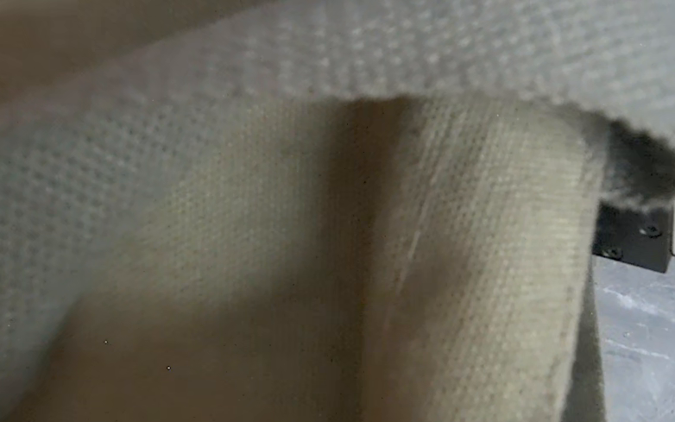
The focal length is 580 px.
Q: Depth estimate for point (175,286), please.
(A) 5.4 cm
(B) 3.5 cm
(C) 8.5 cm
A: C
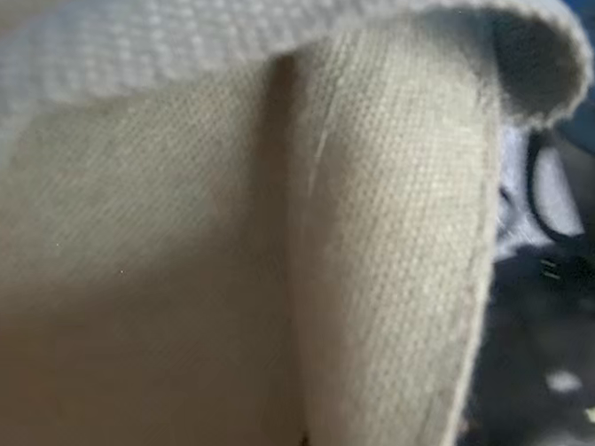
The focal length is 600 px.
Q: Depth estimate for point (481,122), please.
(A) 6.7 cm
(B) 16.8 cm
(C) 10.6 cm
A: A
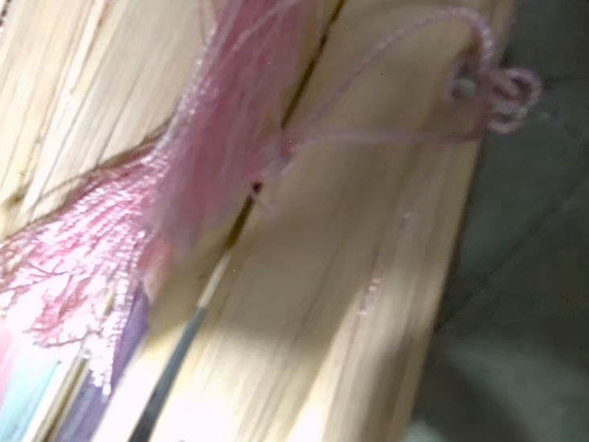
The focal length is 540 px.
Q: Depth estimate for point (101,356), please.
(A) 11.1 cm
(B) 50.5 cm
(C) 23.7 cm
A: A
